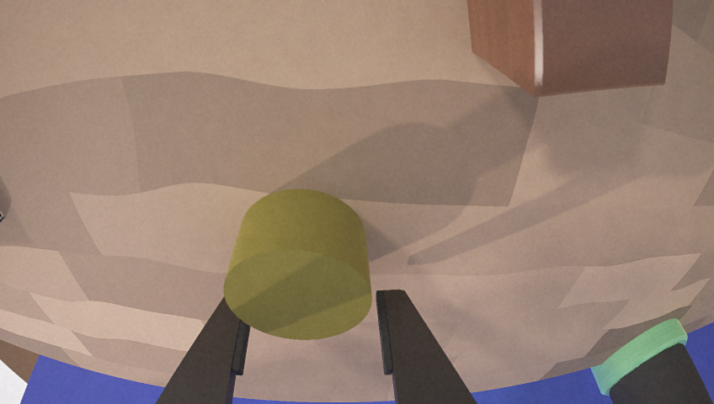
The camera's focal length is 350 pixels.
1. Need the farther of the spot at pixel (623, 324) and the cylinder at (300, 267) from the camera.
the spot at pixel (623, 324)
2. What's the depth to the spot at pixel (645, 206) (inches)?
4.2 in
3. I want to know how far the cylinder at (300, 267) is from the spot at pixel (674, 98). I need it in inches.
5.1 in
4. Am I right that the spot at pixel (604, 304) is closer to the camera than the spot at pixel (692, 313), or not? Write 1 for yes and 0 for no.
1
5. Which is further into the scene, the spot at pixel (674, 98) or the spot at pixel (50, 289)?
the spot at pixel (50, 289)
